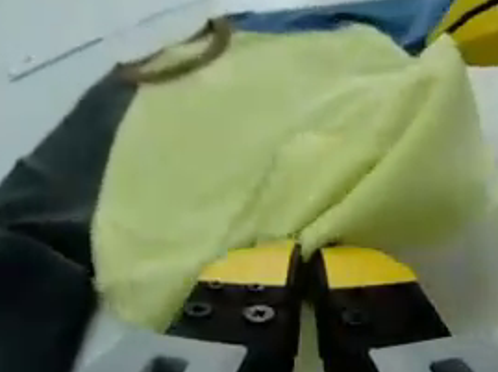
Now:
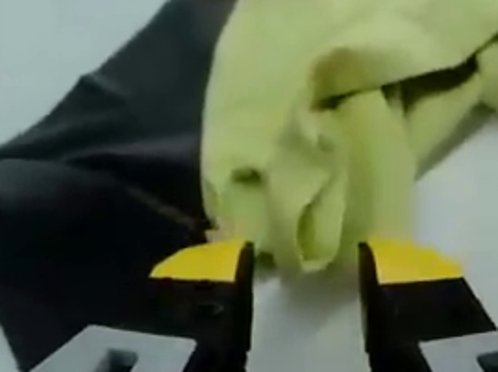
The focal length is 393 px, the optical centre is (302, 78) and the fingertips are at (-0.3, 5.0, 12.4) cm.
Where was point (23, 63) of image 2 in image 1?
out of view
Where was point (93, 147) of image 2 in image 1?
[25, 216]
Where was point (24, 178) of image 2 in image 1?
out of view
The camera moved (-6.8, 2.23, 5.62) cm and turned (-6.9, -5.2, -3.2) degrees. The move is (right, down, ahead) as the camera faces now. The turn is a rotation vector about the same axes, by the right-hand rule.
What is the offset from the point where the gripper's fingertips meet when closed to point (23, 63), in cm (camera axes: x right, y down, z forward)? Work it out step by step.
Match in image 1: out of view, so can't triangulate
Depth ≈ 24.7 cm
Right of the camera ≈ -21.6 cm
Down from the camera ≈ -1.1 cm
From the fingertips = (right, down, depth) − fingertips = (-21.6, -1.1, 24.7) − (-0.3, 5.0, 12.4) = (-21.3, -6.1, 12.3) cm
Between the fingers? no
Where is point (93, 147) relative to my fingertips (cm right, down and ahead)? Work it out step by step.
Match in image 1: (25, 216)
Lens distortion: too large to triangulate
Depth ≈ 17.6 cm
Right of the camera ≈ -10.5 cm
Down from the camera ≈ 3.5 cm
From the fingertips = (right, down, depth) − fingertips = (-10.5, 3.5, 17.6) − (-0.3, 5.0, 12.4) = (-10.2, -1.5, 5.2) cm
Between the fingers? no
